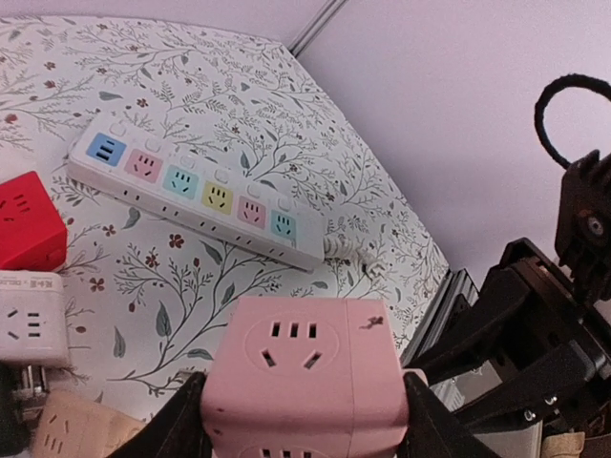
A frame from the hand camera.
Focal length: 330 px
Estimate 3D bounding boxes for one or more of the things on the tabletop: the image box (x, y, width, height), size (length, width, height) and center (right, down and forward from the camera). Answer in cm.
white power strip: [67, 114, 258, 157]; [29.5, 7.7, 3.1]; [-10.7, -3.1, 33.6] cm

